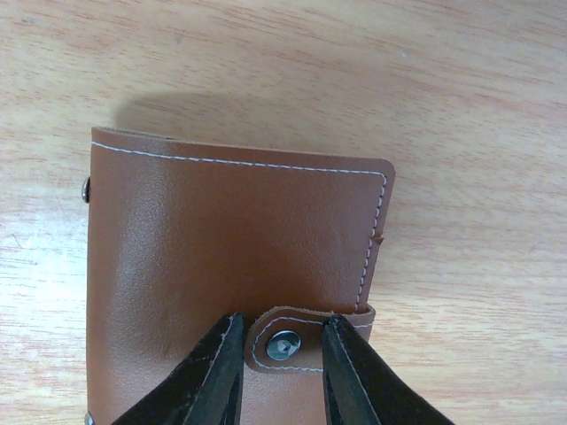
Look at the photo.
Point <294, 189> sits 3 in from the camera.
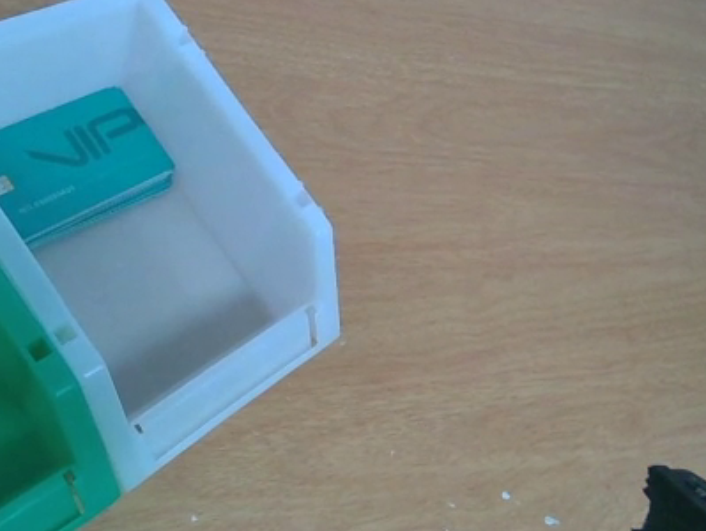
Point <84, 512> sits 10 in from the camera.
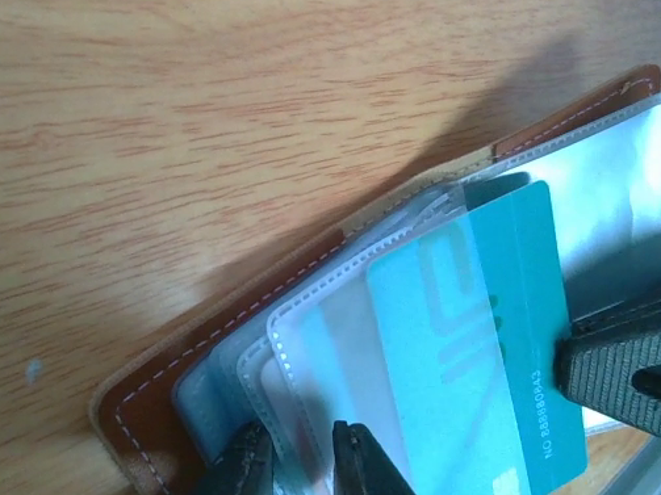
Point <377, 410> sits 4 in from the camera.
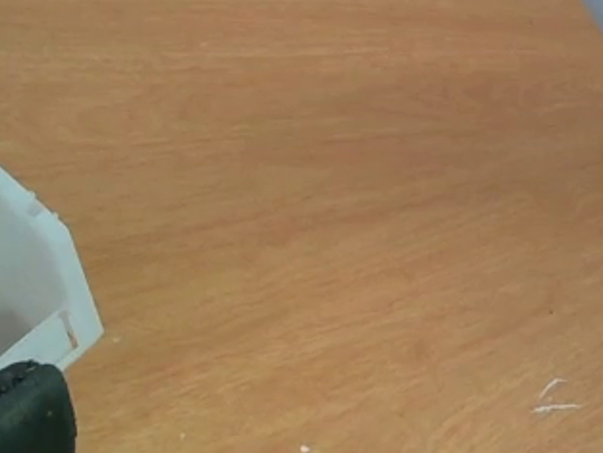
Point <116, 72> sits 20 in from the camera.
